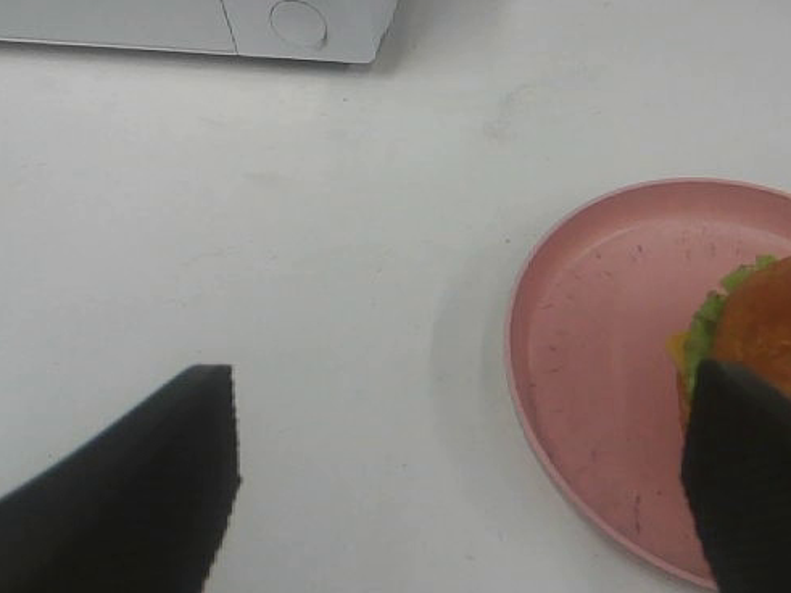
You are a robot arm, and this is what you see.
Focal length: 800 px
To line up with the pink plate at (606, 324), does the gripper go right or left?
Right
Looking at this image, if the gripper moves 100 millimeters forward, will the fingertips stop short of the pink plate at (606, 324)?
Yep
